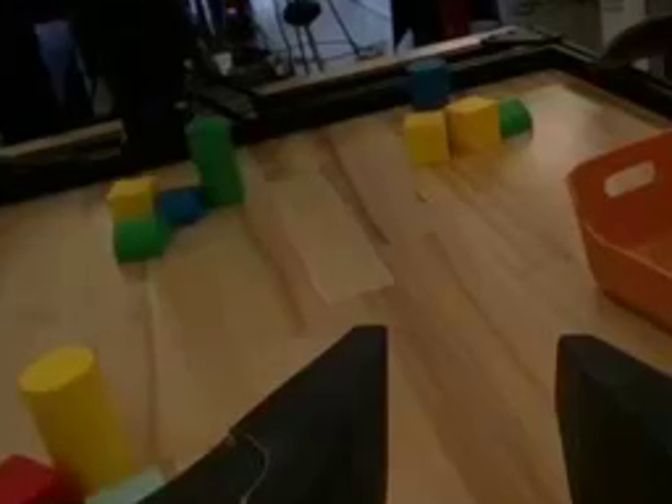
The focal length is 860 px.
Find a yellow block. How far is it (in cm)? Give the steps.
Location: (64, 387)
Edge pixels: (50, 355), (104, 486)
Size in the image = √((104 - 50)² + (486 - 355)²) = 142 px
Actual size ≈ 5.7 cm
Depth = focal length · actual size / size in the image = 860 · 5.7 / 142 = 34.5 cm
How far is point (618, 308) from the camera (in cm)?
42.0
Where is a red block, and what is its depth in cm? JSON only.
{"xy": [22, 486], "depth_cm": 31.9}
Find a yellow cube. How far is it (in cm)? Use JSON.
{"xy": [473, 116], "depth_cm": 63.9}
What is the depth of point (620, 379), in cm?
8.9
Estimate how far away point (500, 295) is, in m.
0.450
